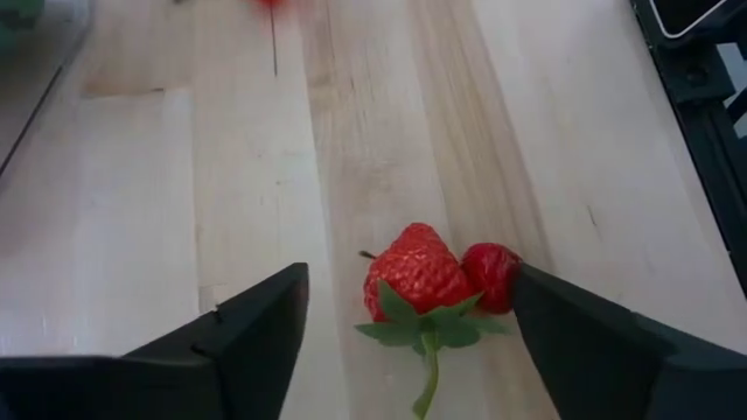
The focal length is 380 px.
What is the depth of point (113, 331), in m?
0.126
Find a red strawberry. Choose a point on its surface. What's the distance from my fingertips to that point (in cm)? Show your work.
Where the fingertips would meet: pixel (411, 279), depth ≈ 11.0 cm
Red strawberry: pixel (491, 263), depth ≈ 11.4 cm
Forward = object depth - fingertip depth = 11.4 - 11.0 = 0.4 cm
Right of the fingertips ≈ 2.5 cm
Down from the fingertips ≈ -0.4 cm
Distance = √(forward² + right² + down²) = √(0.4² + 2.5² + (-0.4)²) = 2.6 cm
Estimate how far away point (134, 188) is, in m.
0.138
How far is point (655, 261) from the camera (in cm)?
13.3
